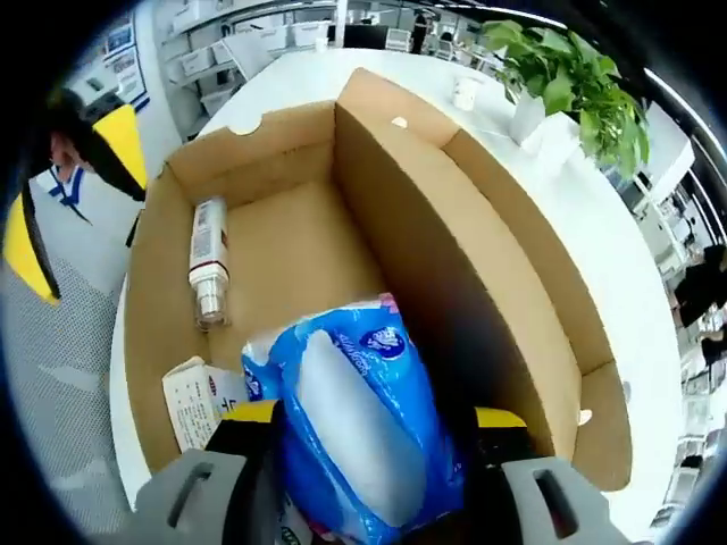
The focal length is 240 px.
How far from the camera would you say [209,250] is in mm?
151

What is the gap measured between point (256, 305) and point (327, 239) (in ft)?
0.262

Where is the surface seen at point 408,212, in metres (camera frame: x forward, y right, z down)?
(0.128, 0.019, -0.045)

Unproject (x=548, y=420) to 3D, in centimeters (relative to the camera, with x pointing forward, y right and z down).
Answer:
(7.0, 7.3, 5.3)

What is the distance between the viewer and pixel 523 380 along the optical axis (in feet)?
0.269

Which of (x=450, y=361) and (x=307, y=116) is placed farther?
(x=307, y=116)

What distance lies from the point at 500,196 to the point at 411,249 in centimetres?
14.9

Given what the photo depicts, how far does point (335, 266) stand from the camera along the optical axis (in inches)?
7.29

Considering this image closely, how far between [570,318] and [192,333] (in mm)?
306

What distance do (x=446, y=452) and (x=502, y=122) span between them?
654 millimetres

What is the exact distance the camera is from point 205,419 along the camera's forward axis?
7.5 centimetres

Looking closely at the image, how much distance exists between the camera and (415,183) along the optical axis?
4.47 inches

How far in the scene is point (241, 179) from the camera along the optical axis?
176mm

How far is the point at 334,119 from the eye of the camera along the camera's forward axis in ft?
0.546

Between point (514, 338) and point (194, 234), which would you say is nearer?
point (514, 338)

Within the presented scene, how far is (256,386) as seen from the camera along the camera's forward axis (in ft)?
0.352

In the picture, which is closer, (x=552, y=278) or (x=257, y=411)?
(x=257, y=411)
